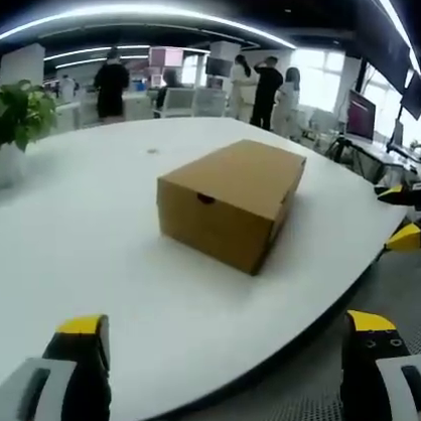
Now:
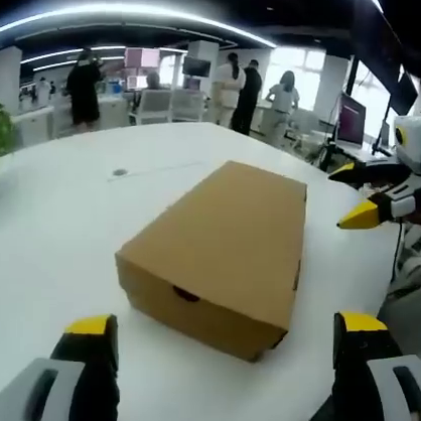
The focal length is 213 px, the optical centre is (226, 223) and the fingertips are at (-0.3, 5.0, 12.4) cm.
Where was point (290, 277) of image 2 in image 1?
[280, 197]
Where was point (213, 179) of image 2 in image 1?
[229, 148]
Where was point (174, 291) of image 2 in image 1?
[197, 198]
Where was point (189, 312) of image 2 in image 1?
[206, 219]
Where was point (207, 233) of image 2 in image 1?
[223, 172]
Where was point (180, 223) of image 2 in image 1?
[204, 166]
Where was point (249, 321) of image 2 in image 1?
[247, 216]
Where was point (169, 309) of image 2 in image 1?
[189, 222]
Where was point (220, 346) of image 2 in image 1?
[226, 260]
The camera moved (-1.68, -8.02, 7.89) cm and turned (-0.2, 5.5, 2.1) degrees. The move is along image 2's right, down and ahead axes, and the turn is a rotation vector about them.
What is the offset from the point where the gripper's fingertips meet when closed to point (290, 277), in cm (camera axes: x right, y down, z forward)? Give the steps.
Same point in image 1: (280, 197)
Lens distortion: small
With the camera's turn undone = (280, 197) rotated by (0.2, -5.5, -2.1) degrees = (258, 195)
Parallax in y = 195 - 277 = -82 px
Pixels from centre = 195 - 223 = -28 px
Depth = (focal length × move down - pixels from centre × move ahead) / parallax = (213 × (-8.02) - (-28) × 7.89) / (-82) = (-1708.26 - (-220.92)) / (-82) = -1487.34 / (-82) = 18.1 cm
Right of the camera ≈ 5.8 cm
Down from the camera ≈ 4.9 cm
From the fingertips = (right, down, depth) - fingertips = (5.8, 4.9, 18.1) - (-0.3, 5.0, 12.4) = (6.1, -0.1, 5.7) cm
Would the fingertips close on that exact spot? no
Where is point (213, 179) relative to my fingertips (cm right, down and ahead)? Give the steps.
Same point in image 1: (229, 148)
Lens distortion: too large to triangulate
Estimated depth ≈ 31.2 cm
Right of the camera = (x - centre x) × depth / focal length = (213 - 226) × 31.2 / 213 = -1.9 cm
Down from the camera = (y - centre y) × depth / focal length = (179 - 223) × 31.2 / 213 = -6.4 cm
From the fingertips = (right, down, depth) - fingertips = (-1.9, -6.4, 31.2) - (-0.3, 5.0, 12.4) = (-1.6, -11.4, 18.8) cm
Would the fingertips close on that exact spot? no
